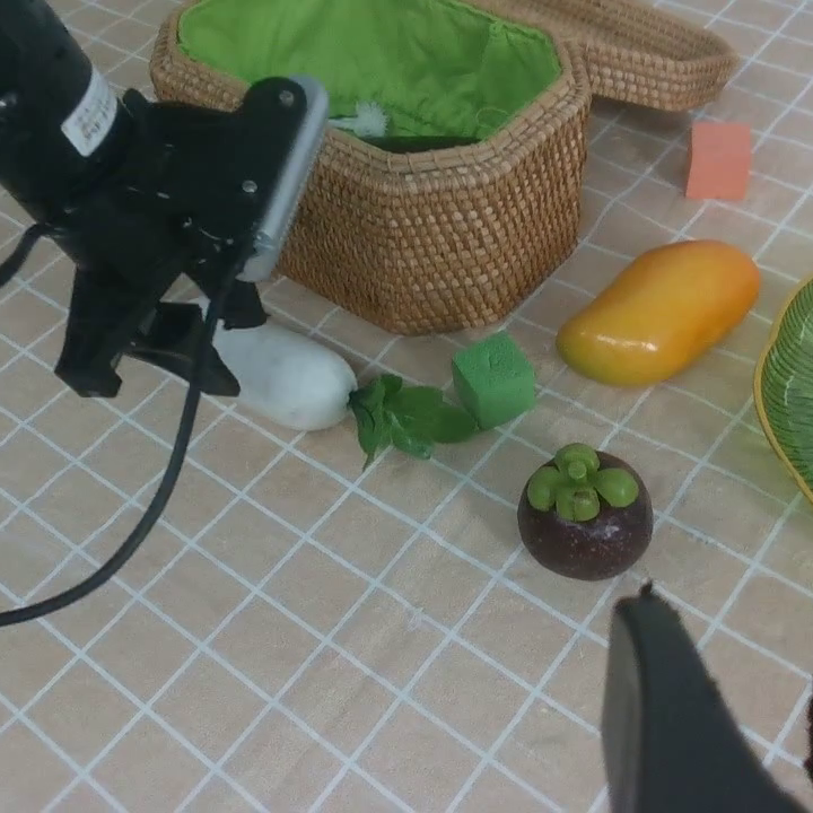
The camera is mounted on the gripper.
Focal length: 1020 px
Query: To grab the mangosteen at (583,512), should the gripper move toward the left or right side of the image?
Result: right
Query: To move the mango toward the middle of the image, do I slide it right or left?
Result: left
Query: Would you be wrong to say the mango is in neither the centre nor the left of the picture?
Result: no
